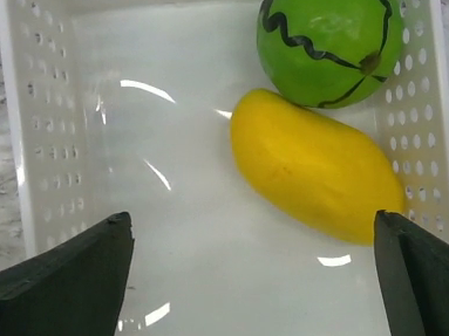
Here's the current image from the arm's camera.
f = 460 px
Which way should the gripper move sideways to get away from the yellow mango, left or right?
left

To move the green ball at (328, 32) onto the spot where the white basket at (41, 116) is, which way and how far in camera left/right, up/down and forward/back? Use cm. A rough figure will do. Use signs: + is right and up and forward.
[-14, -4, 1]

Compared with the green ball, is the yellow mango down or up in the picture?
down

